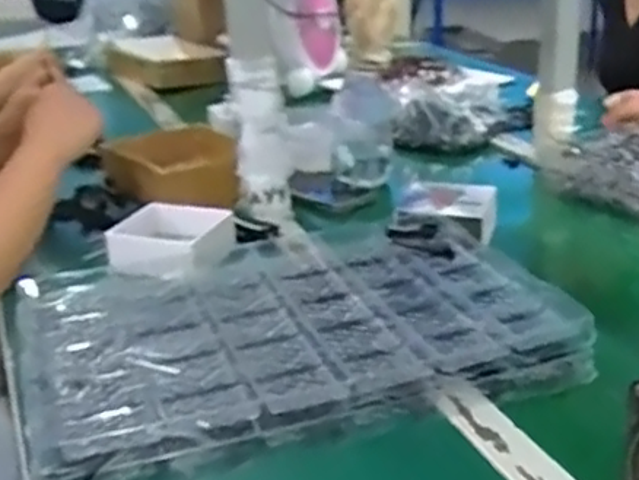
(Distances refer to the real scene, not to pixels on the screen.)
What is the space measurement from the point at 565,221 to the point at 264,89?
0.506 m

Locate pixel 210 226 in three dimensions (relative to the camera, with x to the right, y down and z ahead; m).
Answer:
(-0.122, -0.014, 0.982)

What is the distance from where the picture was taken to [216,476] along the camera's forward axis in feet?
2.030

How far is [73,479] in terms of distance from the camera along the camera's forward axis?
593mm

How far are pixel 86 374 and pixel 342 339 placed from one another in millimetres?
212

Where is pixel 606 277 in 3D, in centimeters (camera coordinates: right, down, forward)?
(42.9, 5.6, 124.3)

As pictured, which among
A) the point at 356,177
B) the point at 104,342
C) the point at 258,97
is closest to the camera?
the point at 104,342

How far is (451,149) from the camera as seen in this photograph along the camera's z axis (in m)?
1.445

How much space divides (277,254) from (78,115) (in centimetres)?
34.4

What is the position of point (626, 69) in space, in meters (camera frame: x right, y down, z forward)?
(0.580, -0.323, 1.582)

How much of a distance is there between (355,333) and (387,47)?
5.344ft

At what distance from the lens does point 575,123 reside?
4.104ft

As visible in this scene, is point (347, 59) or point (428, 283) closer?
point (428, 283)

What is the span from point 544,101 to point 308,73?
2.472 feet

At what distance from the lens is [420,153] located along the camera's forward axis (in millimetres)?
1460

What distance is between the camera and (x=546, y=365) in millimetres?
689

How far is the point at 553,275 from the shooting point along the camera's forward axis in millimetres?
1350

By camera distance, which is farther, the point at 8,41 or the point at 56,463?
the point at 8,41

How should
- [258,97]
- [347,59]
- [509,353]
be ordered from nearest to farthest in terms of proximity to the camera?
1. [509,353]
2. [258,97]
3. [347,59]

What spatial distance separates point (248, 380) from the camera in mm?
681

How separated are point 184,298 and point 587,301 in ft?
2.363

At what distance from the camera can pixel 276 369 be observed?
701mm

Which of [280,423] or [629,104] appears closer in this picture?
[280,423]
